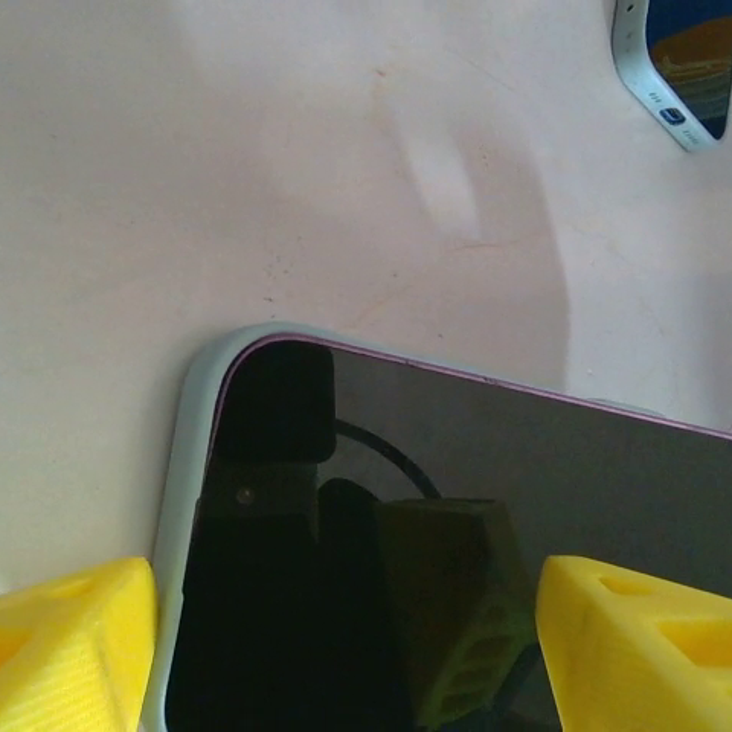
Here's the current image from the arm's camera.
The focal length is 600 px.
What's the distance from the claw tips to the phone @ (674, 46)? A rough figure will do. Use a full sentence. The phone @ (674, 46) lies roughly 21 cm from the fingertips.
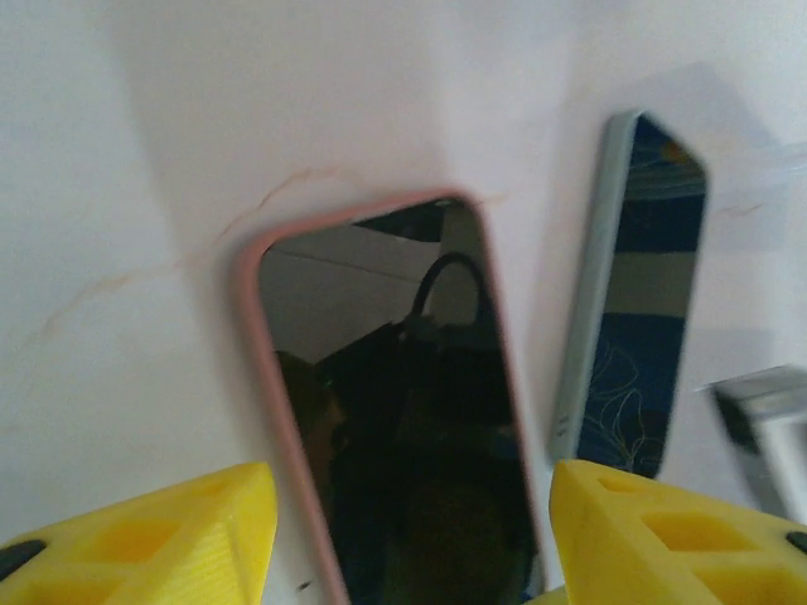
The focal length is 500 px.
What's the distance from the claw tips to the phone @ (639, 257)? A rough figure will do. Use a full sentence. The phone @ (639, 257) lies roughly 15 cm from the fingertips.
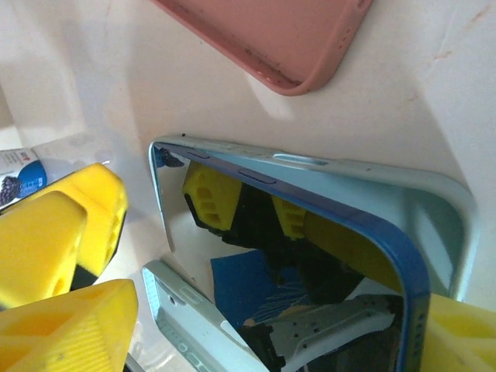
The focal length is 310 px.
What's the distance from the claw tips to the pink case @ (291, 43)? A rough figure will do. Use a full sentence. The pink case @ (291, 43) lies roughly 8 cm from the fingertips.
